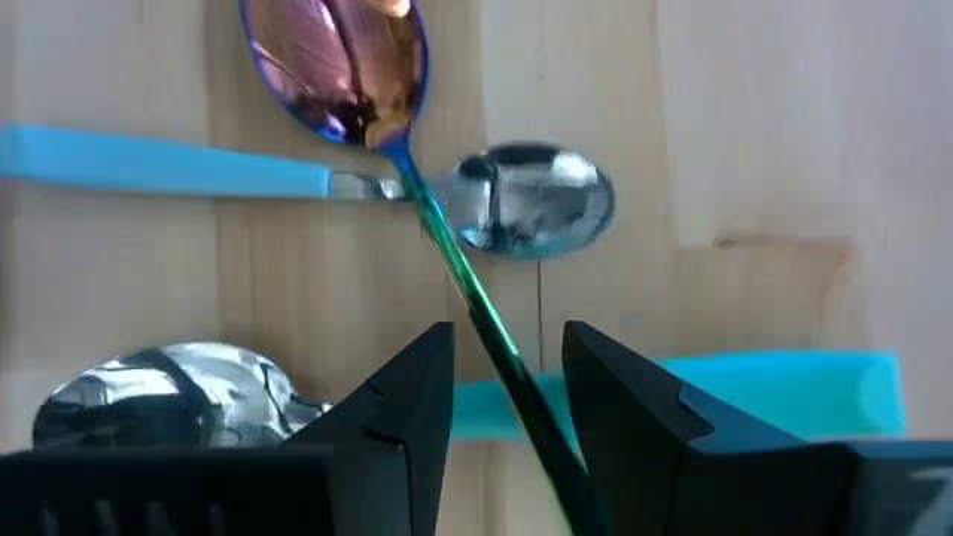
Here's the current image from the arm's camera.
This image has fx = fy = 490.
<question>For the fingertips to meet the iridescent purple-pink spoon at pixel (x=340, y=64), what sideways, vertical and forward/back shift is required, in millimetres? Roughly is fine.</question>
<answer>left by 42 millimeters, up by 61 millimeters, forward by 25 millimeters</answer>
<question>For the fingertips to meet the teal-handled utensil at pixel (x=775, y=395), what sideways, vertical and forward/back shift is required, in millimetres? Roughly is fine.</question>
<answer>right by 49 millimeters, down by 2 millimeters, back by 14 millimeters</answer>
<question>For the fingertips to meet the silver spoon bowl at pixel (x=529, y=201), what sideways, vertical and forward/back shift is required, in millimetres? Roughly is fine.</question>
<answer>right by 1 millimeter, up by 32 millimeters, forward by 10 millimeters</answer>
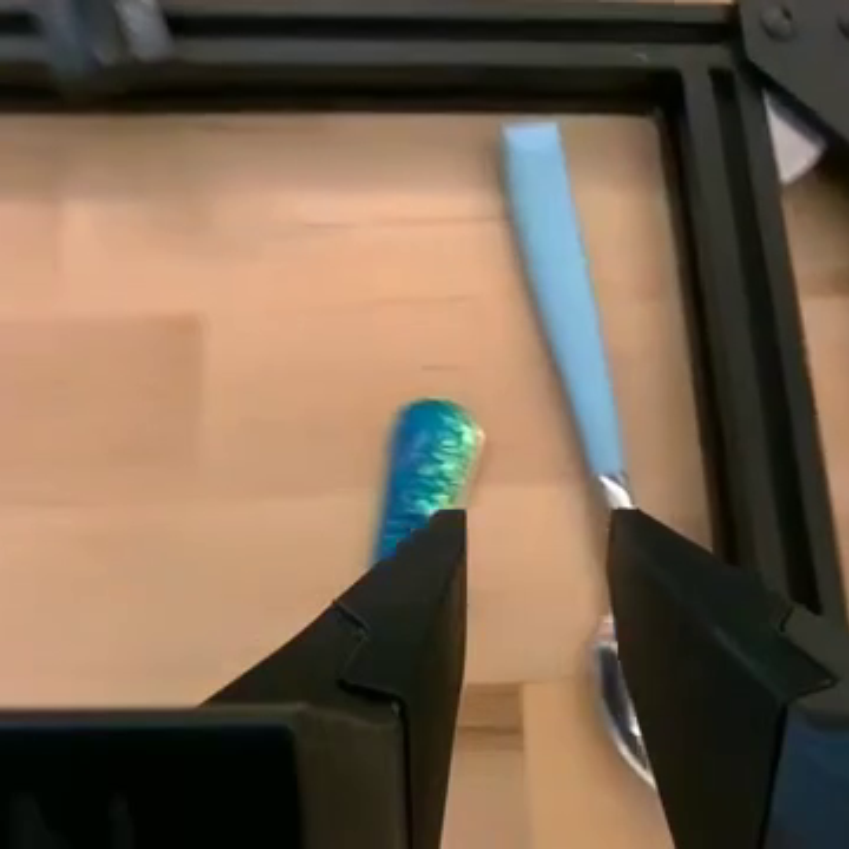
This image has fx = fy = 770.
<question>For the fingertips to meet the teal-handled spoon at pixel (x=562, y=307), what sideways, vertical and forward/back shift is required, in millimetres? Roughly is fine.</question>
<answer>right by 8 millimeters, up by 16 millimeters, forward by 92 millimeters</answer>
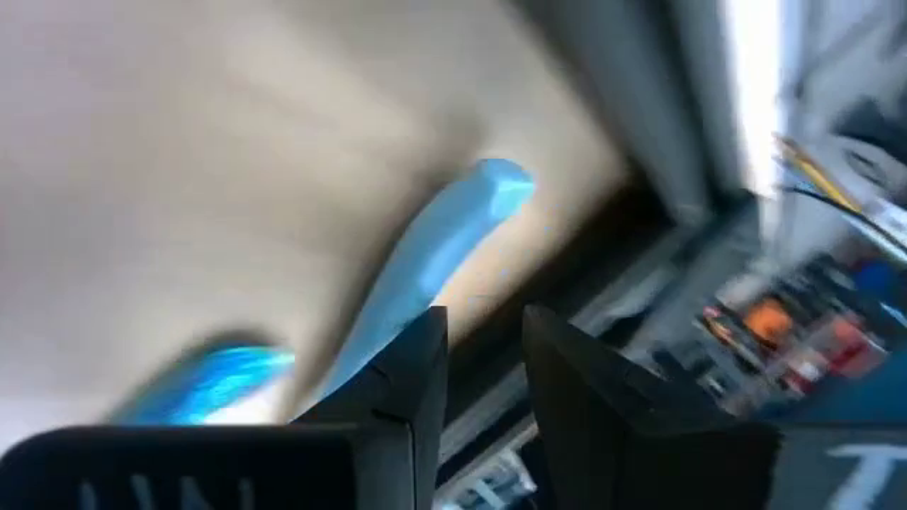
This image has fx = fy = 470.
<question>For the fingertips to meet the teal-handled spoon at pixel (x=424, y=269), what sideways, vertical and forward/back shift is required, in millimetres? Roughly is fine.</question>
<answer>left by 17 millimeters, up by 16 millimeters, forward by 2 millimeters</answer>
